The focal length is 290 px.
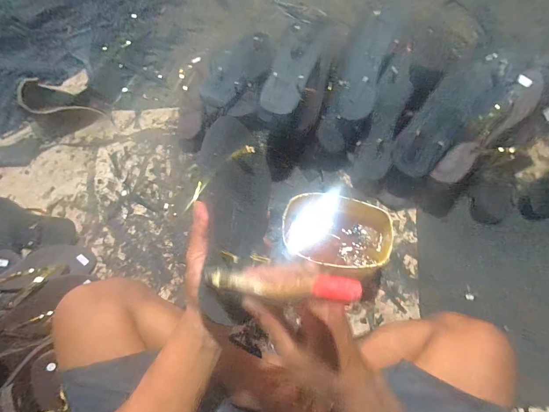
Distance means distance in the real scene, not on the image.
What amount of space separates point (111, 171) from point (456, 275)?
0.819 meters

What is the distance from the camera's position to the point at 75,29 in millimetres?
918

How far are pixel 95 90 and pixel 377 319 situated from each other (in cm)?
93.3

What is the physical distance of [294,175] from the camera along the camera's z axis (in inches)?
26.64

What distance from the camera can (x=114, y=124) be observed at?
792mm

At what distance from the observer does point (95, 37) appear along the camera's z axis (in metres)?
0.910

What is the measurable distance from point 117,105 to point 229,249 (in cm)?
71.1

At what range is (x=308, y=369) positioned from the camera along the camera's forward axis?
253 millimetres

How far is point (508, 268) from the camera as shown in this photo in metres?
0.570

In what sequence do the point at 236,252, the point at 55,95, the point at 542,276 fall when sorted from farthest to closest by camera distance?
the point at 55,95
the point at 542,276
the point at 236,252

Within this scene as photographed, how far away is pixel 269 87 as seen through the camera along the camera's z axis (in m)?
0.564

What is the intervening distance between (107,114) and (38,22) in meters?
0.427

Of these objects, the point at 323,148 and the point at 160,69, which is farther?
the point at 160,69

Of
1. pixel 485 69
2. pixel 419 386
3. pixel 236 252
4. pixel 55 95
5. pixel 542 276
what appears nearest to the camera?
pixel 236 252

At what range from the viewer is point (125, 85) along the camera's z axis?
850 mm

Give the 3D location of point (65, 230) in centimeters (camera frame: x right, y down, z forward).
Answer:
(-46.8, 5.5, 66.0)

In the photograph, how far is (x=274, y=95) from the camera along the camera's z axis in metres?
0.555

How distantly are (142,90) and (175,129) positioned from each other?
21.3 centimetres

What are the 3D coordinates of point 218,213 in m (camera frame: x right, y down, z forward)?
(-0.064, 0.008, 0.333)

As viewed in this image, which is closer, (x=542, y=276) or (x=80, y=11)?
(x=542, y=276)

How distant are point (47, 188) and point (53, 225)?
0.144 m

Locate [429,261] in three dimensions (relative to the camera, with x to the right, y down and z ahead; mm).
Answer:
(328, 117, 622)

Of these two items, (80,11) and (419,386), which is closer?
(419,386)
